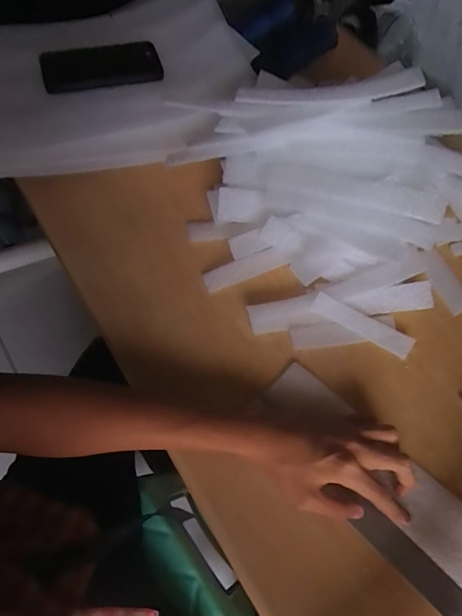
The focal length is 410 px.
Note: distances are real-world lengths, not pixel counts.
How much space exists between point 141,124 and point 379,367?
419 millimetres

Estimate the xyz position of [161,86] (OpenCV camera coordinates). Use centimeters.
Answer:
(-9.3, -29.8, 59.8)

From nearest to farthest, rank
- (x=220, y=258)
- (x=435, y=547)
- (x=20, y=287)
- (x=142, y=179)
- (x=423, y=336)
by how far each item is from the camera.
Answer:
(x=435, y=547), (x=423, y=336), (x=220, y=258), (x=142, y=179), (x=20, y=287)

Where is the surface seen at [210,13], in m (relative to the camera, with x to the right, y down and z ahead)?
(-0.027, -0.417, 0.632)

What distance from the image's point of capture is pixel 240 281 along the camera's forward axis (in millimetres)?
480

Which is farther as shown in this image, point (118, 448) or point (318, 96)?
point (318, 96)

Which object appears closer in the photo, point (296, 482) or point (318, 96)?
point (296, 482)

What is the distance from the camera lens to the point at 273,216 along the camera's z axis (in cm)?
47.3

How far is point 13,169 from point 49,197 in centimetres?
4.8

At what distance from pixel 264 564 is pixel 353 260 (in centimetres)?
32.0

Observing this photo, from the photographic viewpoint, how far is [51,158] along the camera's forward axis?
51.5 cm

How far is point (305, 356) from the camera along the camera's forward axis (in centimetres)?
43.8

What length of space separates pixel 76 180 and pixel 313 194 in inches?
11.18

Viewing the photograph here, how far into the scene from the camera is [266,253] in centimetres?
47.8

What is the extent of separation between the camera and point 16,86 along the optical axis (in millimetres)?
552

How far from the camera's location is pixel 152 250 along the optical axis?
510 mm

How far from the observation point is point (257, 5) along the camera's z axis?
0.654m

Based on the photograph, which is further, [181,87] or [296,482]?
[181,87]

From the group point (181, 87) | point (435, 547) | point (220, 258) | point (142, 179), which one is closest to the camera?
point (435, 547)

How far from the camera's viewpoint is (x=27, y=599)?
32.2 centimetres

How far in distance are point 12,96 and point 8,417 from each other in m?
0.423

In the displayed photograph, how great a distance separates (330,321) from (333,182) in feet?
0.490

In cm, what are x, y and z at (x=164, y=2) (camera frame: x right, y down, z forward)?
(-9.6, -44.1, 65.0)
